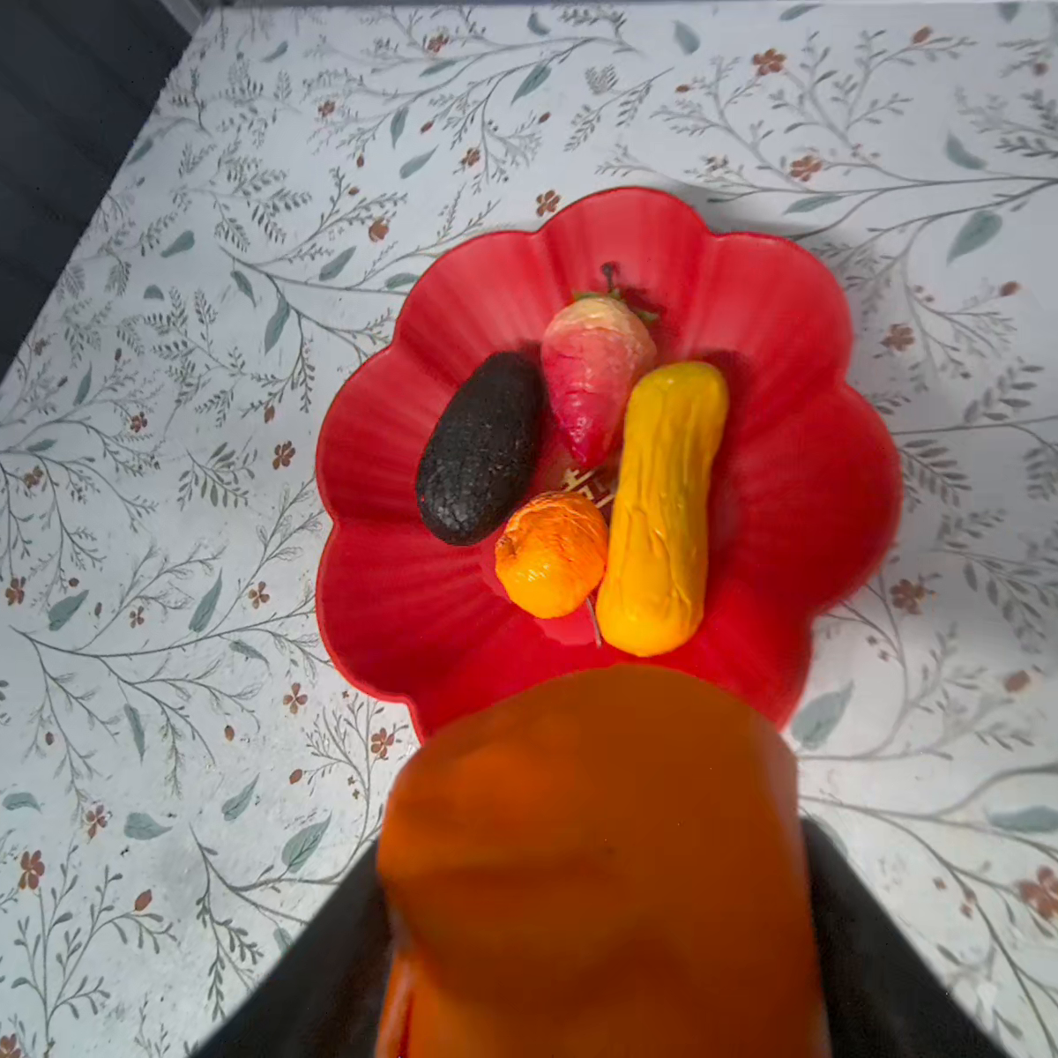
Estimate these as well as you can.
Moving at the same steady speed straight from the camera, which could the gripper reach last, the yellow oblong fruit at (659, 509) or the big orange at (593, 826)?

The yellow oblong fruit

If you spun the picture half a turn, which of the yellow oblong fruit at (659, 509) or the big orange at (593, 826) would sit higher in the frame?

The big orange

Where should a highlight box go to cover the red scalloped fruit bowl at (796, 478), left or right?

Right

Is the red scalloped fruit bowl at (796, 478) closer to the image's left edge than to its right edge?

No

Would a line sliding down from the top of the photo reach the red-yellow pointed fruit at (593, 376) before the big orange at (593, 826)?

Yes

